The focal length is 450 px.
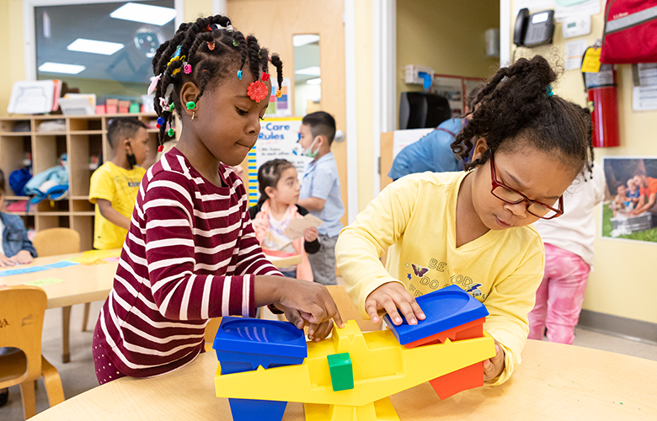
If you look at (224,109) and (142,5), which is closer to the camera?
(224,109)

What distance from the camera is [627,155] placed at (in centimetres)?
285

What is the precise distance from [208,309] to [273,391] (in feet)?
0.53

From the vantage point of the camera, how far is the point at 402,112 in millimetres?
4297

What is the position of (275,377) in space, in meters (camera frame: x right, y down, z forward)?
(-0.08, 0.25, 0.69)

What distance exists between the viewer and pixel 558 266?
224cm

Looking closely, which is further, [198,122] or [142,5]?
[142,5]

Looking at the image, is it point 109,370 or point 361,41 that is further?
point 361,41

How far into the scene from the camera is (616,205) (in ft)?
9.57

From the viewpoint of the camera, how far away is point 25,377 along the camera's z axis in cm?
154

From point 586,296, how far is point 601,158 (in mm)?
947

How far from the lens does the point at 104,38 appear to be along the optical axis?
5.07 m

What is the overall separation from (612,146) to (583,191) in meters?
0.89

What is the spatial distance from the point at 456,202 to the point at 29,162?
5.64 meters

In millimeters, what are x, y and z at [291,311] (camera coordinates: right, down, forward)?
(-72, 194, 860)

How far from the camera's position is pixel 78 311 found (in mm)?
3754

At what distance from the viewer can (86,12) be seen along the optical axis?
5.01 meters

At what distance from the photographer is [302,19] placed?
430 cm

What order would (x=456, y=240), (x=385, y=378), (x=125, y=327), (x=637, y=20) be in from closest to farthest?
(x=385, y=378), (x=125, y=327), (x=456, y=240), (x=637, y=20)

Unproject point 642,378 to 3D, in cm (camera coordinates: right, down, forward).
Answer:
(61, 33, 87)

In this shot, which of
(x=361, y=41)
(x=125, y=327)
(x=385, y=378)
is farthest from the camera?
(x=361, y=41)

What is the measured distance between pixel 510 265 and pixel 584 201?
60.5 inches

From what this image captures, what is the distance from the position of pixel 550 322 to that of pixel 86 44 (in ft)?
17.6
